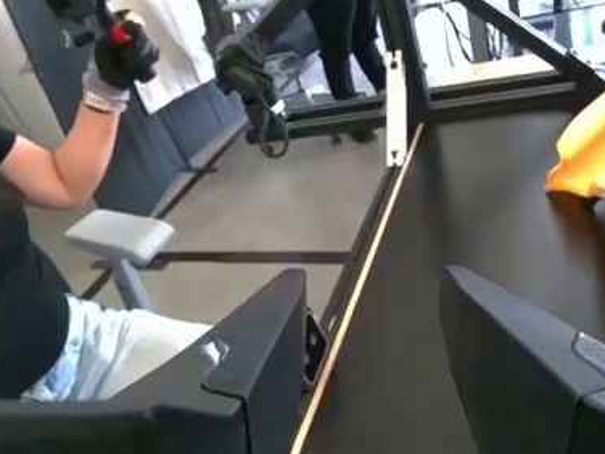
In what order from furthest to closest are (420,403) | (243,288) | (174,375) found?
1. (243,288)
2. (420,403)
3. (174,375)

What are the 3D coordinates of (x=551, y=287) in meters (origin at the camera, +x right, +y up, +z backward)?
(0.199, -0.048, -0.408)

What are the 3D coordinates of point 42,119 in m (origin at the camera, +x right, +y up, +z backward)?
(-1.818, 0.754, -3.781)

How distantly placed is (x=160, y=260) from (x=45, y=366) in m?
1.654

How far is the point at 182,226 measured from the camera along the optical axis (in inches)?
102.43

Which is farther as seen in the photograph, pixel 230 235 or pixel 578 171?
pixel 230 235

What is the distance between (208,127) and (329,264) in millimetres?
1790

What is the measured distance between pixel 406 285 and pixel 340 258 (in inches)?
58.72

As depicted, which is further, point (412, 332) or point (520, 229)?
point (520, 229)

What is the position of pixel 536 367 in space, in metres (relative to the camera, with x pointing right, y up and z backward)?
(0.031, -0.019, -0.068)

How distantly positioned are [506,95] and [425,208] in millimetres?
242

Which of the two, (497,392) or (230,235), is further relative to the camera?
(230,235)

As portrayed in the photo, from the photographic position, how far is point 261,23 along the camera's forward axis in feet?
2.438

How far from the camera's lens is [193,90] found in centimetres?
328.6

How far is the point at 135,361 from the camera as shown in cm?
82.4

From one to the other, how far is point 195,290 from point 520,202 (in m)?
1.728

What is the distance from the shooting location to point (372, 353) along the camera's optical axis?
41.8 cm

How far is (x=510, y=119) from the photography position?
650 mm

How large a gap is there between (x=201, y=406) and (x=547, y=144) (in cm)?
60.5

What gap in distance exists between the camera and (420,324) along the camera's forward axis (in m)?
0.425

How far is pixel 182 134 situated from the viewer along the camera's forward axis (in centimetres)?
321.2

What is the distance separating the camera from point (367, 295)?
475 millimetres

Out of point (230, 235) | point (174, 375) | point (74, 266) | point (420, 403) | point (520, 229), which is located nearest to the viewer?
point (174, 375)
